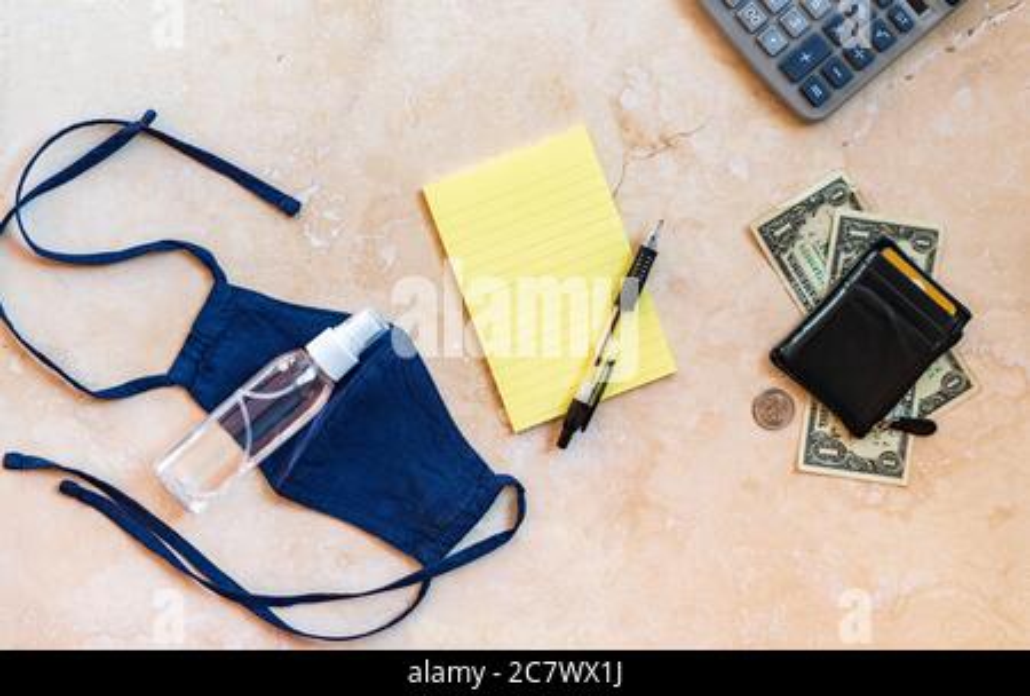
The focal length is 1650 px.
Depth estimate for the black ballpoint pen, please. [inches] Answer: 38.0 in
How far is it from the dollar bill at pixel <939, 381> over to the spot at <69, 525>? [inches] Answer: 20.4 in
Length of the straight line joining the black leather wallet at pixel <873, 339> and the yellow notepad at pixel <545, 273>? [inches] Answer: 7.7 in
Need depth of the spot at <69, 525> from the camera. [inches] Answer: 38.0 in
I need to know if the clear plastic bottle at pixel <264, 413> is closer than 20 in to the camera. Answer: no
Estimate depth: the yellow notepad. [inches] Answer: 38.2 in
